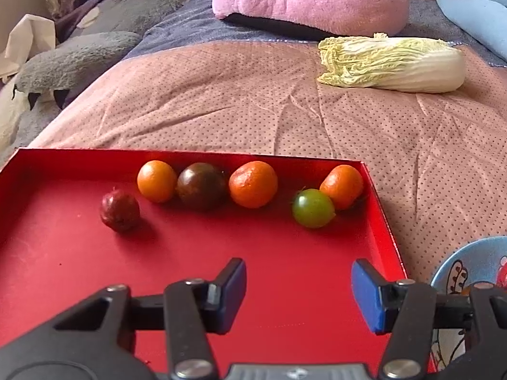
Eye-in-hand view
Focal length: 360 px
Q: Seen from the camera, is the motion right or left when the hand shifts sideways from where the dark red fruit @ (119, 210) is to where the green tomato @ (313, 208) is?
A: right
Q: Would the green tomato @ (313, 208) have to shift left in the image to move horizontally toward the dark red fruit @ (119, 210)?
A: yes
